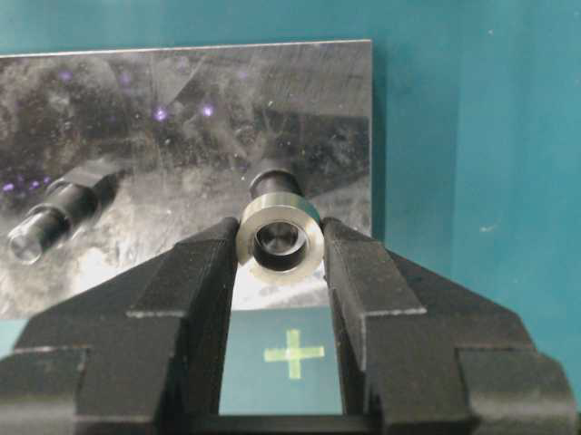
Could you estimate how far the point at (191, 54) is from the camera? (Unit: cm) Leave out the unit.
20
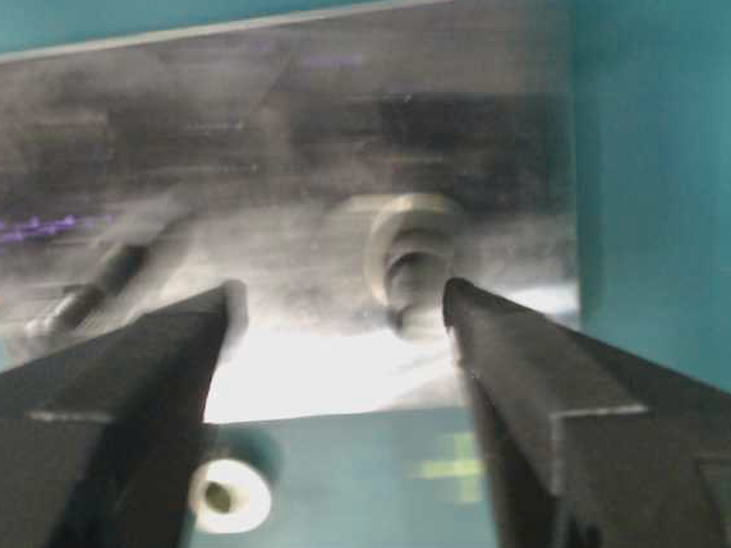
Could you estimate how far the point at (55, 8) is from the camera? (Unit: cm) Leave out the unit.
21
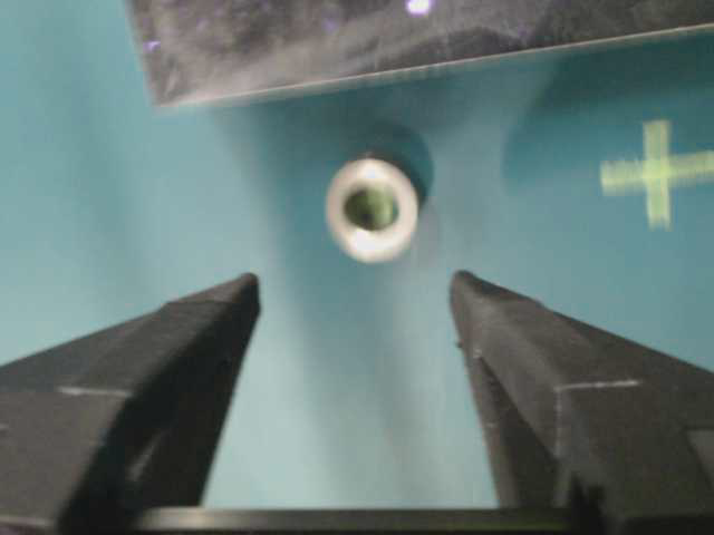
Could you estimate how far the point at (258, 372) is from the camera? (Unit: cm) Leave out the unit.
23
